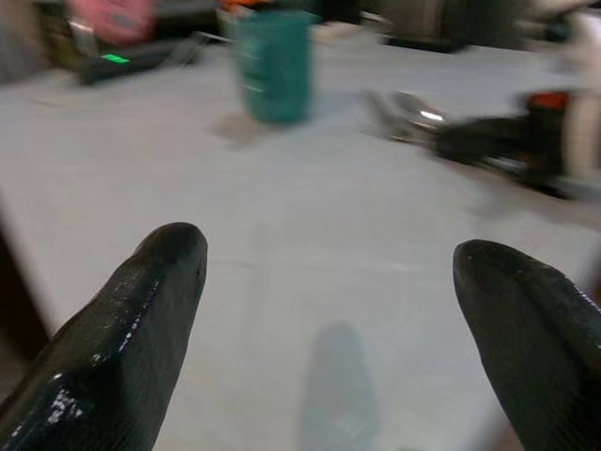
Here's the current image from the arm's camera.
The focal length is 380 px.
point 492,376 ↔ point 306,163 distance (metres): 0.254
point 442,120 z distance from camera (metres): 0.352
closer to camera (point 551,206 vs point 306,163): point 551,206
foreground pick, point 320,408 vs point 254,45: point 320,408
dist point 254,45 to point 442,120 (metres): 0.182
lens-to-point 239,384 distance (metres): 0.156
